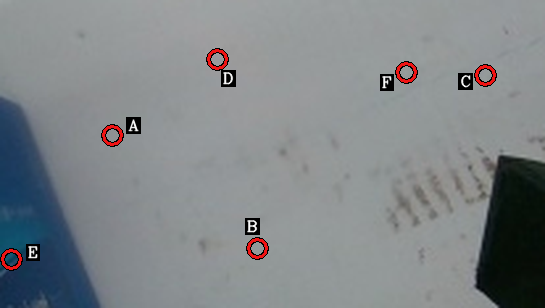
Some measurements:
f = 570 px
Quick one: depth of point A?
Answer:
0.347 m.
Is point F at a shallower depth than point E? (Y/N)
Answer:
N.
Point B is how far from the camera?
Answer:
0.354 m.
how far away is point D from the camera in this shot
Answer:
0.355 m.
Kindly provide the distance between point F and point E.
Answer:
0.252 m.
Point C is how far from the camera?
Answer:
0.370 m.
